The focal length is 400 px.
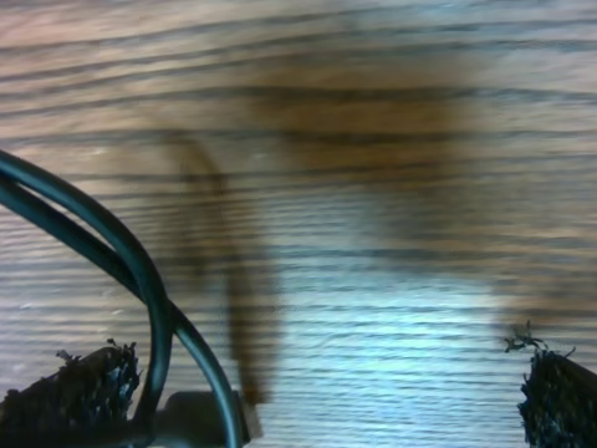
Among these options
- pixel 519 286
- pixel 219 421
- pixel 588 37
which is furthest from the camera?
pixel 219 421

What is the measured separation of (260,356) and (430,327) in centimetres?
4.9

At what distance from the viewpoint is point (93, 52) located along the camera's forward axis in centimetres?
9.7

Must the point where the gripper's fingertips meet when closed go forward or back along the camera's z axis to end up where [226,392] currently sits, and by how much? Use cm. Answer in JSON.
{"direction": "forward", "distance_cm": 1.9}

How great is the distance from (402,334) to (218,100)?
0.249ft

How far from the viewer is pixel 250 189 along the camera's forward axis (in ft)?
0.33

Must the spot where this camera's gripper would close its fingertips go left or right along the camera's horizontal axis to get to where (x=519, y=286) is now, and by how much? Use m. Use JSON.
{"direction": "right", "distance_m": 0.047}

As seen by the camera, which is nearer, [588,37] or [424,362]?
[588,37]

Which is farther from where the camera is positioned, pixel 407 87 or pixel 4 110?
pixel 4 110

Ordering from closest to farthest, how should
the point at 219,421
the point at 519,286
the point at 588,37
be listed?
the point at 588,37 < the point at 519,286 < the point at 219,421

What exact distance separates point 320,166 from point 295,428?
0.08m

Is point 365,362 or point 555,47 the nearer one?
point 555,47

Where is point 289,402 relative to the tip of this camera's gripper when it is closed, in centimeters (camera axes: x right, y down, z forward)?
(-1.1, 2.0, 2.8)

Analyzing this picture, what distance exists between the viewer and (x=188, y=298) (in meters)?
0.12

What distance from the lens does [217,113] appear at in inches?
3.79

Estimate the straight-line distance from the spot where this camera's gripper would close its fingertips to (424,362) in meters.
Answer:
0.03

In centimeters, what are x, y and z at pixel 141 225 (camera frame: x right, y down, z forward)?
(-4.1, 0.0, 11.1)

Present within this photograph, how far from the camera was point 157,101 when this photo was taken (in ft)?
0.32

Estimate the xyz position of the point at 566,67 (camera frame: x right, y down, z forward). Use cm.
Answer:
(5.6, -3.3, 7.9)

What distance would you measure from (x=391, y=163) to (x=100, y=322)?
97 millimetres

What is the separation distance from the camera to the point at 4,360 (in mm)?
137

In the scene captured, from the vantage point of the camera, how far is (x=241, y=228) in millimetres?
105

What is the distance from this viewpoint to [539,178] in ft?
0.28

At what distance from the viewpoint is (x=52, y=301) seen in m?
0.12

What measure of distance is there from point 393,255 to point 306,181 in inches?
1.13

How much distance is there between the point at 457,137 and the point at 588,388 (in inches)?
2.21

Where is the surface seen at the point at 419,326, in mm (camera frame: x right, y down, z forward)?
(33, 27, 106)
